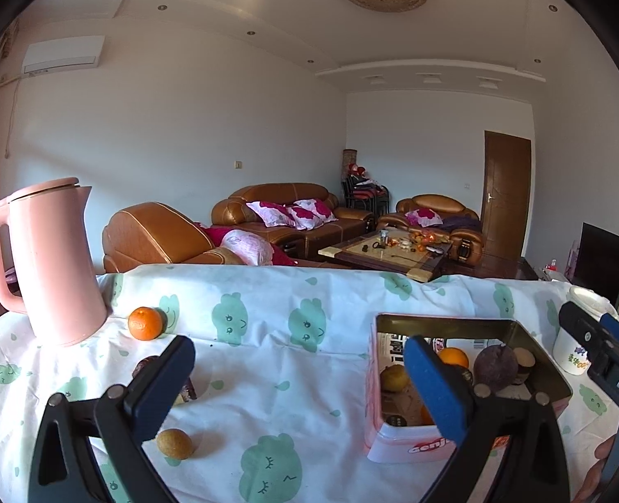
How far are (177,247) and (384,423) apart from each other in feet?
3.652

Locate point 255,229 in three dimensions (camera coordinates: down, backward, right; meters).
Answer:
(-0.200, -2.206, -0.480)

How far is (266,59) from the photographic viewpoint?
2.652 metres

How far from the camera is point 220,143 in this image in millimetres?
2489

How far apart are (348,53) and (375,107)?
1.456 m

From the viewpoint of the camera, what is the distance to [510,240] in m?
3.281

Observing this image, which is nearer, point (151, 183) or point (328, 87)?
point (151, 183)

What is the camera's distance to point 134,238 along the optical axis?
1.076 meters

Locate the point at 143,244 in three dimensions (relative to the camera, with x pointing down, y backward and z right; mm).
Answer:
(-43, -1035, -808)

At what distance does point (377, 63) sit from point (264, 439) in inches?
167.02

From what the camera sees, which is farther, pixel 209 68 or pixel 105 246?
pixel 209 68

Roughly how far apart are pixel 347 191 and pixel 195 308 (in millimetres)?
4164

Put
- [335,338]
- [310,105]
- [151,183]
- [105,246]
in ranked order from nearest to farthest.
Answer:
[335,338] → [105,246] → [151,183] → [310,105]

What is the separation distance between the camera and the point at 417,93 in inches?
141.04

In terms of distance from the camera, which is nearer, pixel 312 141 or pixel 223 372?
pixel 223 372

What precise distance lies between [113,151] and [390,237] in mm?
2592

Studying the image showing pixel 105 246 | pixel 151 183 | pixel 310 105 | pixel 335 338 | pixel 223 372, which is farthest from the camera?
pixel 310 105

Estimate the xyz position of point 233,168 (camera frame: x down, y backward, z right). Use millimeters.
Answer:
(-974, -2707, -865)

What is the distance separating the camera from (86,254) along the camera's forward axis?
247mm

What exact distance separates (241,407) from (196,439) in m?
0.051

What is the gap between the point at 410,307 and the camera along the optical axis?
27.6cm

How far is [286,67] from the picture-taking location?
9.743ft

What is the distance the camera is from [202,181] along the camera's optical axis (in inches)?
95.46
